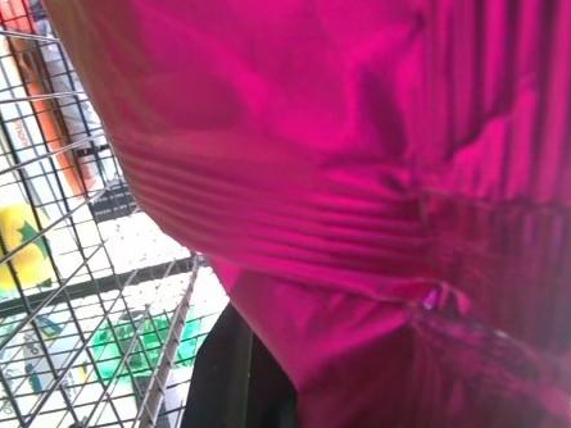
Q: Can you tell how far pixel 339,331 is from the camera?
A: around 0.067 metres
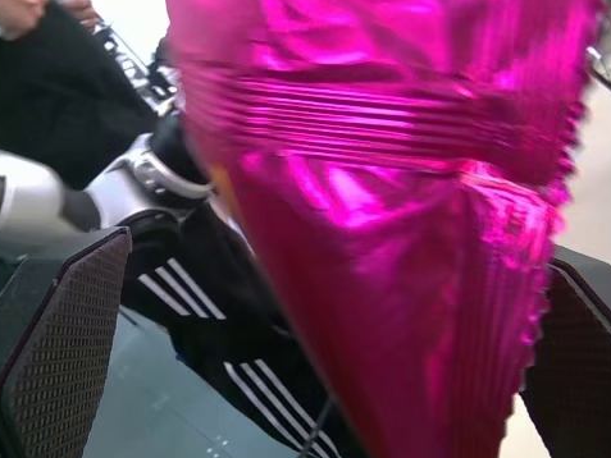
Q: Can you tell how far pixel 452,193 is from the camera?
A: around 0.069 metres
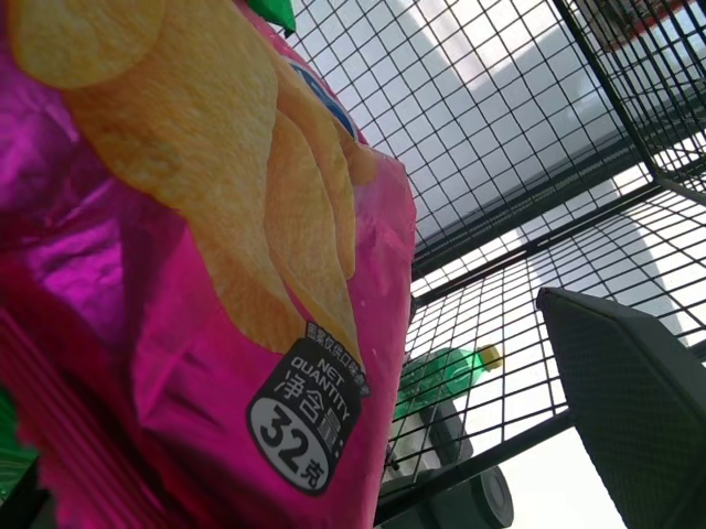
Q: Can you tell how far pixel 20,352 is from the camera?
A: around 0.063 metres
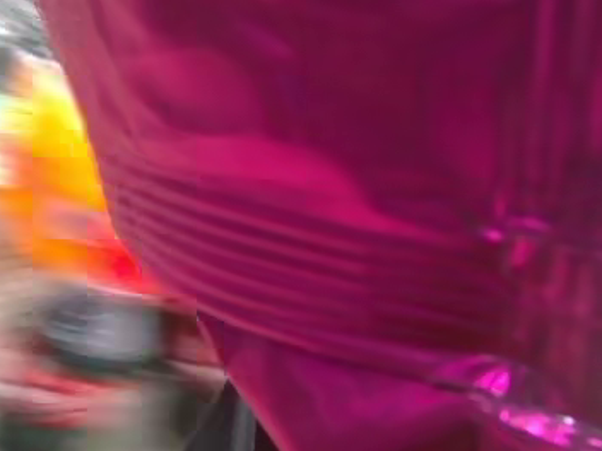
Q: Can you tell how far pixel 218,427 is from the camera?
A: around 0.070 metres
